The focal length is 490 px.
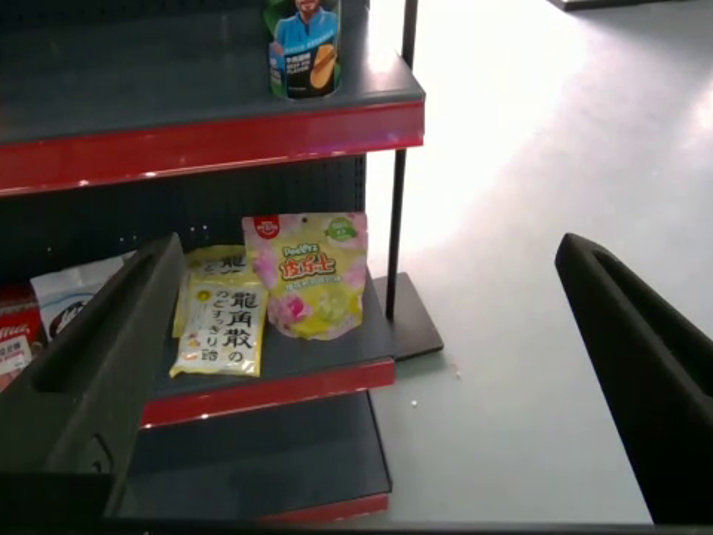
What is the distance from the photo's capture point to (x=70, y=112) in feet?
1.376

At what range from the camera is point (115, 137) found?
1.288 feet

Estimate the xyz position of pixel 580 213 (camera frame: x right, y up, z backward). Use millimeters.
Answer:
(852, 205, -1919)

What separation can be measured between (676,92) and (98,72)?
111.94 inches

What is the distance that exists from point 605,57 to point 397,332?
89.98 inches

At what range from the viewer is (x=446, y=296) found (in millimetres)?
1571

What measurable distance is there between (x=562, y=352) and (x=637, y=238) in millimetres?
710

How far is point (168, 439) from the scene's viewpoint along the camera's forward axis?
1059 mm

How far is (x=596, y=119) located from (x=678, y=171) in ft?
1.390

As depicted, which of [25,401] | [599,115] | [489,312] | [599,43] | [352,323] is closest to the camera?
[25,401]

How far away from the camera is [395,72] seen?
464mm

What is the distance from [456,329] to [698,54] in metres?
2.518

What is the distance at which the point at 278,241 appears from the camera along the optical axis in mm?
678

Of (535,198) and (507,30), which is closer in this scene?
(535,198)

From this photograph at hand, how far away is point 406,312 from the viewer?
4.793 feet

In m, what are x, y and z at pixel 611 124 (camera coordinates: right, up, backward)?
(1.170, 0.658, -2.321)

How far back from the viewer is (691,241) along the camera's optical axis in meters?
1.866

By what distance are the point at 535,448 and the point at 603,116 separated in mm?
1766

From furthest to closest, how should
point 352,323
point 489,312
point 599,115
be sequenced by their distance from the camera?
point 599,115 > point 489,312 > point 352,323

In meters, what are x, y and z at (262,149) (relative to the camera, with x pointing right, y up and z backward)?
(-0.080, 0.101, -0.419)

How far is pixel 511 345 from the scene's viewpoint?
4.748ft
